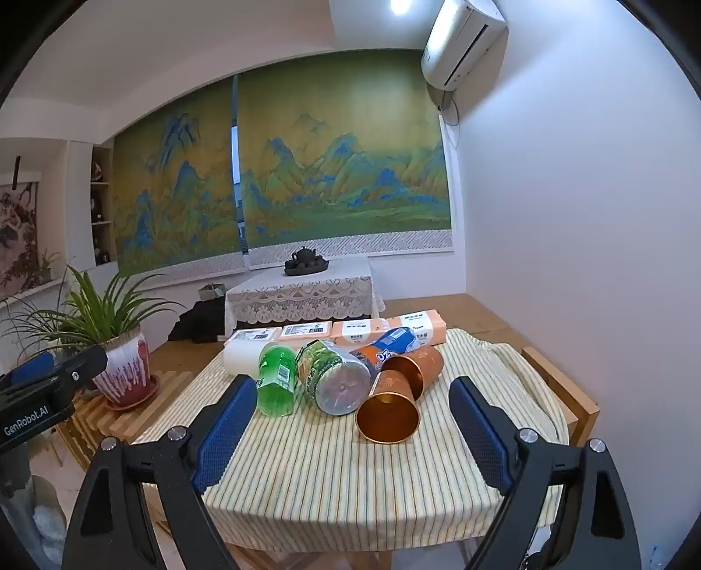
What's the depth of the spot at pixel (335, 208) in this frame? 1.78 meters or so.
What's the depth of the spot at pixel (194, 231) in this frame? 1.81 meters or so.
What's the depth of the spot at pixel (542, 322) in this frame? 0.97 meters or so.
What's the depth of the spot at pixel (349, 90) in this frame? 1.51 meters or so.
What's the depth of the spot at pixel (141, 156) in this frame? 1.60 meters or so.
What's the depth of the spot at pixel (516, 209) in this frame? 1.06 meters or so.
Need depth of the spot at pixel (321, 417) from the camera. Its depth is about 0.36 meters.
